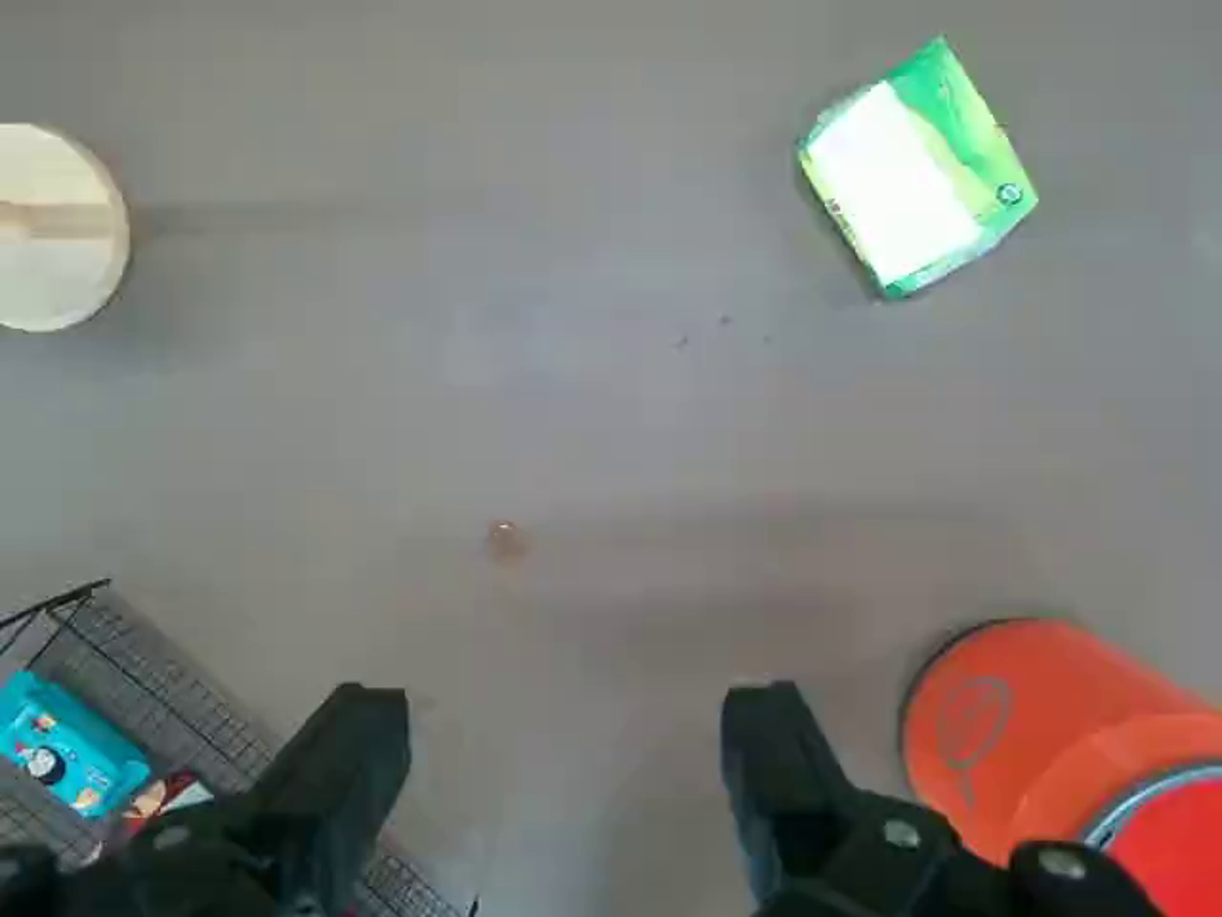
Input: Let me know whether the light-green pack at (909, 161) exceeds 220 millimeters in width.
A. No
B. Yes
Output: A.
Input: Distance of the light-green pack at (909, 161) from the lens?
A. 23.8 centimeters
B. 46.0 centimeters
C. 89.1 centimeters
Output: B.
